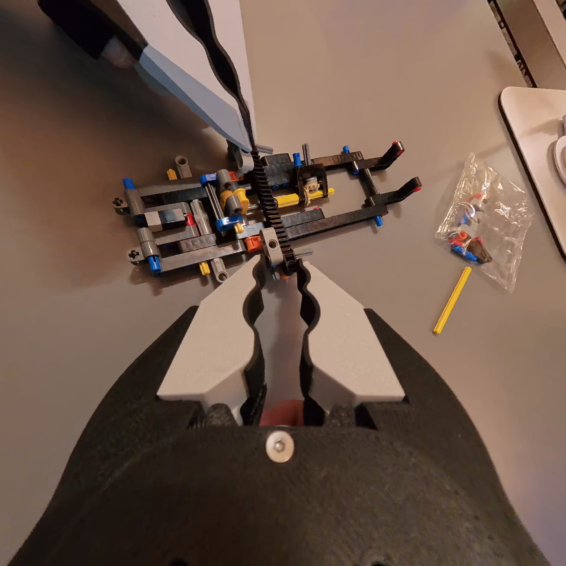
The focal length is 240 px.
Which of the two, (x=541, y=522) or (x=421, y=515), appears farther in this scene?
(x=541, y=522)

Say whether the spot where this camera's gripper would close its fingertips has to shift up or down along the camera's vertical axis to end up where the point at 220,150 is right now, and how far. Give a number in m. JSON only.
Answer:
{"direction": "up", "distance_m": 0.079}

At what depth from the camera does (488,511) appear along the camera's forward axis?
44 mm

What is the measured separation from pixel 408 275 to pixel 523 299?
13.0 cm

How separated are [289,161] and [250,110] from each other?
0.043m

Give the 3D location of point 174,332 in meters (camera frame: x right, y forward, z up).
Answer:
(-0.037, 0.082, -0.017)

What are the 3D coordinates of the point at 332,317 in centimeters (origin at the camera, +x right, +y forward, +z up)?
(1.9, 8.9, -1.3)

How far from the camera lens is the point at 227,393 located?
66mm

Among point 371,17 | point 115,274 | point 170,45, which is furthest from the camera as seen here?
point 371,17

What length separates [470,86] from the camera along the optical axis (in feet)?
0.869

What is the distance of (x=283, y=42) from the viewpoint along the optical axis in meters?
0.203

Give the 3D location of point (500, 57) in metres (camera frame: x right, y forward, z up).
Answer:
(0.270, 0.294, 0.279)

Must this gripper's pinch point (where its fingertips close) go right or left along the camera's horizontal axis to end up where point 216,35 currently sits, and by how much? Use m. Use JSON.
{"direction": "left", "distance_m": 0.032}

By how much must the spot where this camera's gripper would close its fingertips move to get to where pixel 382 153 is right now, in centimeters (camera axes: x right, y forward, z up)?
(8.7, 5.7, 10.0)

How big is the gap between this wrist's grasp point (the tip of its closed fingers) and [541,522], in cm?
27.9

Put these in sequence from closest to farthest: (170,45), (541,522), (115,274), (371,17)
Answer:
1. (170,45)
2. (115,274)
3. (541,522)
4. (371,17)

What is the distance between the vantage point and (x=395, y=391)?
64 millimetres

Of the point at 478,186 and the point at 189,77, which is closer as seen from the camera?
the point at 189,77

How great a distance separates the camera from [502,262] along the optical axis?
0.719 feet

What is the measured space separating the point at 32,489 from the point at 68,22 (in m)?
0.210

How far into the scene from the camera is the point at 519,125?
27.0cm

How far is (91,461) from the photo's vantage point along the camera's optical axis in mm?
50

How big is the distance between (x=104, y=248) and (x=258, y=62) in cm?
18.7

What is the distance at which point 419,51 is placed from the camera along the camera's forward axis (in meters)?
0.252

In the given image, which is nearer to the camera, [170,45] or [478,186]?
[170,45]

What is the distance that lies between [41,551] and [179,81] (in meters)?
0.158

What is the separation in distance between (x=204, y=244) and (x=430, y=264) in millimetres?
181
